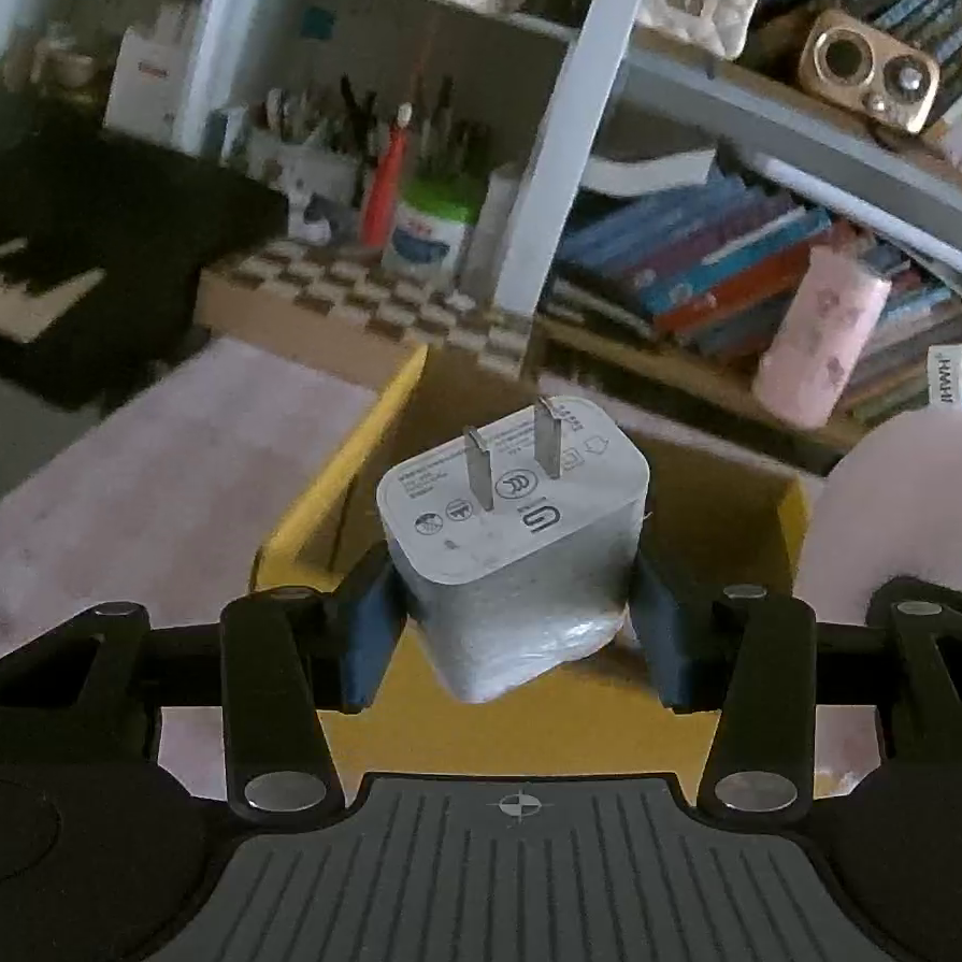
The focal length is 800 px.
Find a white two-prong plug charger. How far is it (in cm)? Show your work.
Position in the image: (514, 535)
Opposite edges: (411, 596), (648, 489)
Size in pixels = sqrt((648 - 411)^2 + (596 - 489)^2) = 260 px
True size ≈ 4.0 cm
Distance from the camera = focal length * true size / size in pixels = 800 * 4.0 / 260 = 12.3 cm
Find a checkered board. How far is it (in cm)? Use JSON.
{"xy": [370, 287], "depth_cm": 68.3}
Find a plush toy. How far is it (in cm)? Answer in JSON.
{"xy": [939, 514], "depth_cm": 17.5}
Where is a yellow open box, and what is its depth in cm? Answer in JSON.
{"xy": [327, 492], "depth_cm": 30.8}
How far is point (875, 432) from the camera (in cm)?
20.2
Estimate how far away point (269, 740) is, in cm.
6.6
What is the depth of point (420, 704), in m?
0.269
